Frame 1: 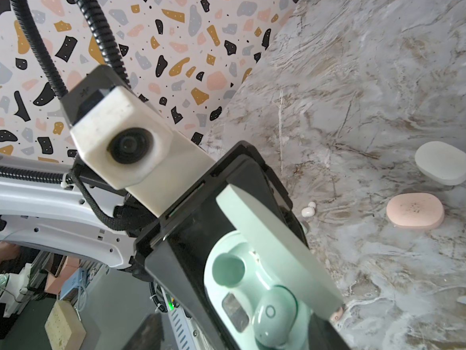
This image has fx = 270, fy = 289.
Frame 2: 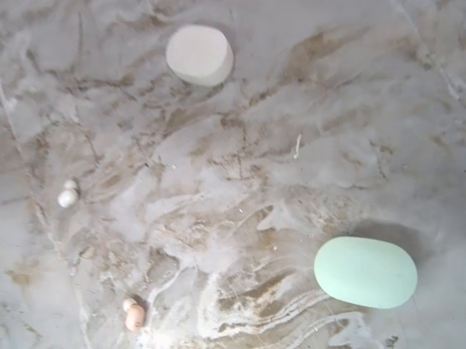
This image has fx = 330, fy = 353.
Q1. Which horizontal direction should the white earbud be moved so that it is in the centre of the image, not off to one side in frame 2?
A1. right

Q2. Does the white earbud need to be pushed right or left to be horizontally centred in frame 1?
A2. left

